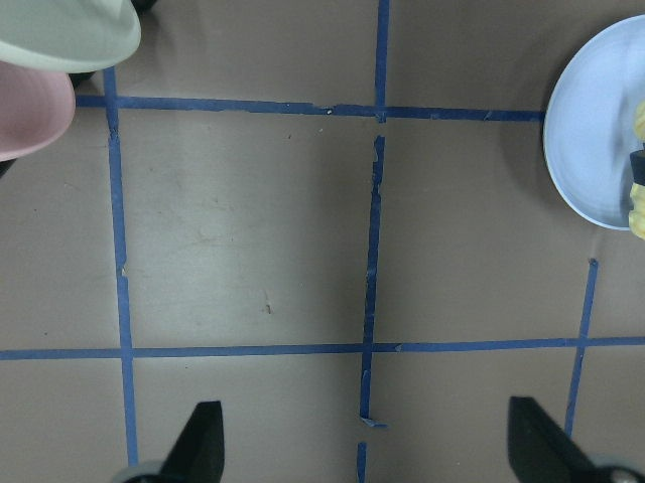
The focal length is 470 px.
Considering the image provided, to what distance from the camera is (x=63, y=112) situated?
357 millimetres

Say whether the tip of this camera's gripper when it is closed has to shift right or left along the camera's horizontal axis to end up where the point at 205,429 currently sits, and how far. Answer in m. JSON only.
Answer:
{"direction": "left", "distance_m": 0.045}

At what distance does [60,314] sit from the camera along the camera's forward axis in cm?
44.6

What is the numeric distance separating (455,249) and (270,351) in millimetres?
215

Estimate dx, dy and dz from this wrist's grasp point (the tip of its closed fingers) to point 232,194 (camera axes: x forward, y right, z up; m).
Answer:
(0.278, -0.100, 0.103)

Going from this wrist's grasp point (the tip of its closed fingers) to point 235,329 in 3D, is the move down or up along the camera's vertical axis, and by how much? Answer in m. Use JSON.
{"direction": "down", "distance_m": 0.029}

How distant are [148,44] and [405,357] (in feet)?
1.28

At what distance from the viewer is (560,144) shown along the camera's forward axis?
459 mm

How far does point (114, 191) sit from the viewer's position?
42.6 centimetres

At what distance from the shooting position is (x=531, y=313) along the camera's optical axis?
50.2 centimetres

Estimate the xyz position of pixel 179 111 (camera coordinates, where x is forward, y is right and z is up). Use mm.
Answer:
(417, -130, 118)

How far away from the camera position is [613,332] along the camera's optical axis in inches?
20.46

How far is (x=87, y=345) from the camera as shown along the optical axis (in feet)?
1.50

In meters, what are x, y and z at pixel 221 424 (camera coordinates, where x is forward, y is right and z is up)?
(0.144, -0.032, -0.056)

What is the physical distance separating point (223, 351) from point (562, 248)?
0.37 metres

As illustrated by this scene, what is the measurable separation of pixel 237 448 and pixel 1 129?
0.37 meters

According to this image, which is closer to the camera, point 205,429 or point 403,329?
point 205,429

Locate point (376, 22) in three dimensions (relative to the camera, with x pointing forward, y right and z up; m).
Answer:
(0.418, 0.046, 0.198)

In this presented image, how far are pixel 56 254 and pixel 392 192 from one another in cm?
32.1

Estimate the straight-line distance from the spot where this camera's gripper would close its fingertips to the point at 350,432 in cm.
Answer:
38.0

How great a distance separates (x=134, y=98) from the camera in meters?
0.41

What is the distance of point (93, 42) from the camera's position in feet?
1.06

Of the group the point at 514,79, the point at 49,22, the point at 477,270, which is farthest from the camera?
the point at 477,270

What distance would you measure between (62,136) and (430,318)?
15.39 inches

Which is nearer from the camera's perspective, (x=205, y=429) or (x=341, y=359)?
(x=205, y=429)

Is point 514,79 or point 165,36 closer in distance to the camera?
point 165,36

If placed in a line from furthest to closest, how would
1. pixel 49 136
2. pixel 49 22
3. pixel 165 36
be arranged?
pixel 165 36 → pixel 49 136 → pixel 49 22
